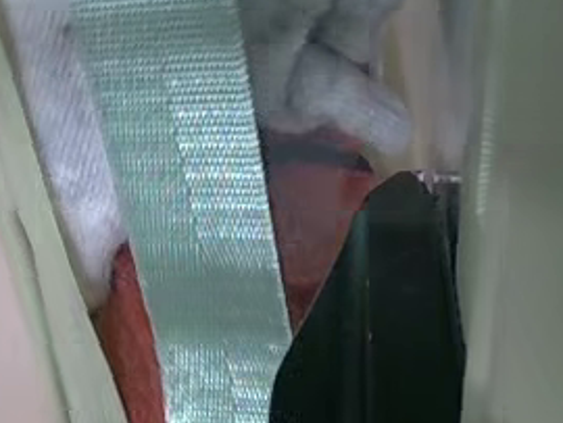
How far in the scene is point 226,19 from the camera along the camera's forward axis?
0.092 m

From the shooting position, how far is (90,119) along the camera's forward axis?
0.338ft

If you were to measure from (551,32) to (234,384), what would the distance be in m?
0.077

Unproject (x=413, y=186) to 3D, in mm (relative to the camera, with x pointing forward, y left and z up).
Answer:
(79, -13, 2)

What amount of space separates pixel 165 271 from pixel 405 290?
44mm

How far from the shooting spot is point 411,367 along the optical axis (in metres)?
0.065

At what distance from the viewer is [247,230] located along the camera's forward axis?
0.103 m

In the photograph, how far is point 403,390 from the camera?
0.210 ft

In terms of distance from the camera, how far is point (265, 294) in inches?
4.20

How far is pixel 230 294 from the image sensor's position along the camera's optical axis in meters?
0.107

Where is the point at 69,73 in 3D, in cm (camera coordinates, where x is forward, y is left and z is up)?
(10.1, 2.6, 1.7)

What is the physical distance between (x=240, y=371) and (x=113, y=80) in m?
0.041

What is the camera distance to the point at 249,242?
4.06 inches

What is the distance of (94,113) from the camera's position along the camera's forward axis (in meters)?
0.102

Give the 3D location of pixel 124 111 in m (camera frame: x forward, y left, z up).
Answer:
(0.100, 0.019, 0.012)
